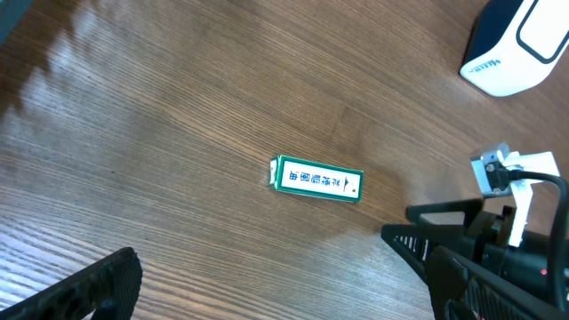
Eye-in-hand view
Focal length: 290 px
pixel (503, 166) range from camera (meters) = 0.23
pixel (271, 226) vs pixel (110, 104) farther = pixel (271, 226)
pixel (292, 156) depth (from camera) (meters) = 0.27
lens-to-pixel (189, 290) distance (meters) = 0.26
